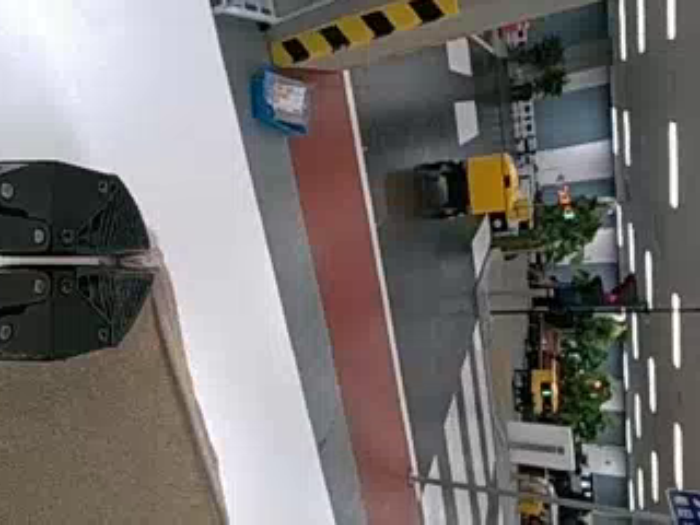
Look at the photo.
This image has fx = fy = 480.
Estimate the camera's range to pixel (381,381). In centimeters, please.
Answer: 308 cm
Guess how far pixel (246,130) is from the lens. In centimeters, please.
Answer: 186 cm
In terms of distance to the camera, which is greater: pixel (545,246) or pixel (211,281)?
Answer: Pixel (545,246)
Could you estimate how far pixel (493,252) is from the camera? In centimeters, please.
Answer: 811 cm
which of pixel (423,178) and pixel (197,381) does the camera see from farther away
Answer: Pixel (423,178)
